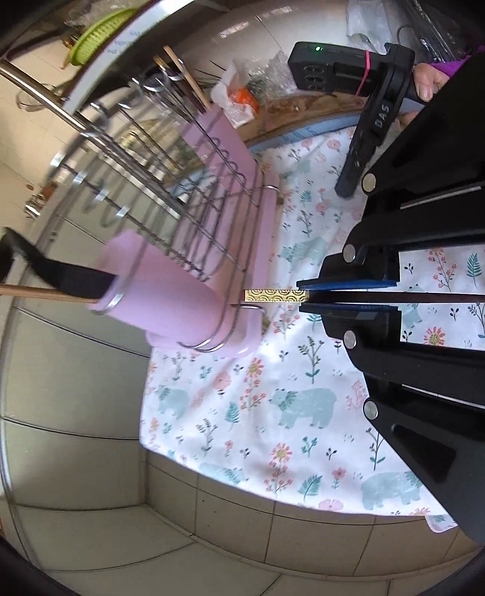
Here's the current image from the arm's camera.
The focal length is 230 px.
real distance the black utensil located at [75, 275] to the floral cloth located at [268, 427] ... 20 cm.
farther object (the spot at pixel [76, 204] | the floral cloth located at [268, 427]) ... The spot at pixel [76, 204].
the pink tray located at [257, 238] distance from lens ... 26 cm.
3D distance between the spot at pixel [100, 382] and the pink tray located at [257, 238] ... 85 cm.
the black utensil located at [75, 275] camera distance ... 10 cm.
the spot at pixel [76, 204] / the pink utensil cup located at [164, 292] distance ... 94 cm.
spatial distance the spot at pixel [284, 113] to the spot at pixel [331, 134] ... 16 cm.
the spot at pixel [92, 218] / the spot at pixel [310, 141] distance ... 89 cm.
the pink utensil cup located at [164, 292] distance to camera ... 15 cm.
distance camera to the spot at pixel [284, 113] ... 37 cm.
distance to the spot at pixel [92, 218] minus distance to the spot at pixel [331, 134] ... 48 cm.
